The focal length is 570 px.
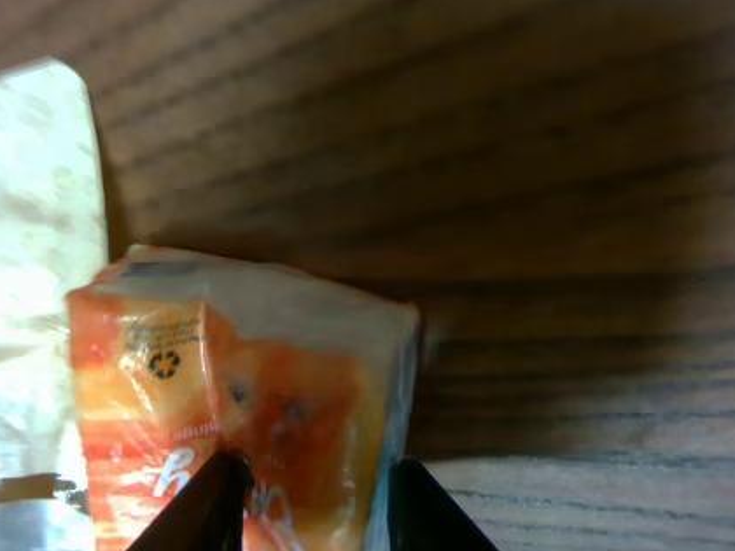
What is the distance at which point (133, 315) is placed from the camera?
8.2cm

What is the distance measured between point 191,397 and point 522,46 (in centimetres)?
6.7

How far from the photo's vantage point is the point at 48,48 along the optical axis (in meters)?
0.09

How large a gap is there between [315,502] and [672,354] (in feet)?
0.18

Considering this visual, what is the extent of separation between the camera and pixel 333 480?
3.14 inches

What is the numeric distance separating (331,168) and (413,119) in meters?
0.01

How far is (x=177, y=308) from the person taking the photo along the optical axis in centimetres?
8.2

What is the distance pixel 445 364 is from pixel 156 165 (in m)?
0.06

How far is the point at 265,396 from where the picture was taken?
3.13 inches

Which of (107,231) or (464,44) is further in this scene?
(107,231)

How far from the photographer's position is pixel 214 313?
82mm

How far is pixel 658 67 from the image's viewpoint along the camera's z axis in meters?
0.07

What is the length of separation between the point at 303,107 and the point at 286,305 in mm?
30

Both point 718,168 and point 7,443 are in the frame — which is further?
point 7,443

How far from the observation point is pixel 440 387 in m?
0.10

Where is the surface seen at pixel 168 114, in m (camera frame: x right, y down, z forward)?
(-0.032, -0.026, 0.090)

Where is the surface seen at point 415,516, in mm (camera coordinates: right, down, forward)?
(6, 31, 73)

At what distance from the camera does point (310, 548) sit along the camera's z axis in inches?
3.25

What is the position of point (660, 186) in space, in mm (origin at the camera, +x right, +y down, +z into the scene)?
(37, -11, 75)

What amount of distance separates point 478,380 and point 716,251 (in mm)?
37
